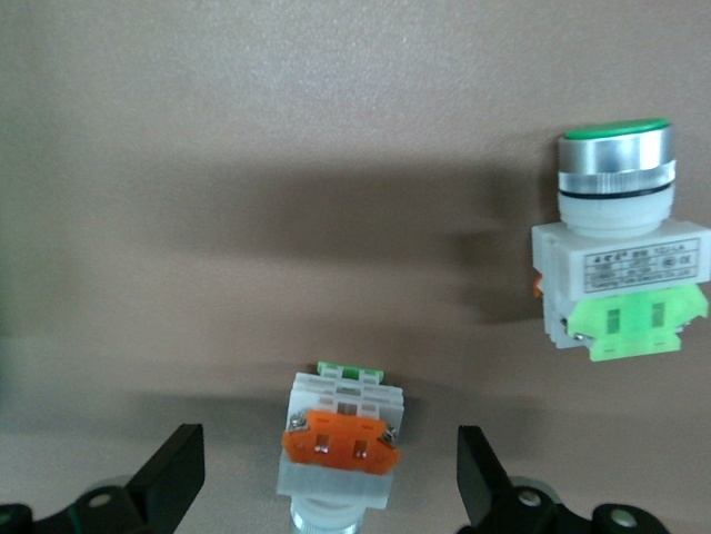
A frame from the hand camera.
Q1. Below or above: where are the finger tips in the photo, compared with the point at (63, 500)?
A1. Above

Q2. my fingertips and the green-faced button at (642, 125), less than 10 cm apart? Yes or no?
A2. No

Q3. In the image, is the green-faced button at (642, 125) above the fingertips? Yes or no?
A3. Yes

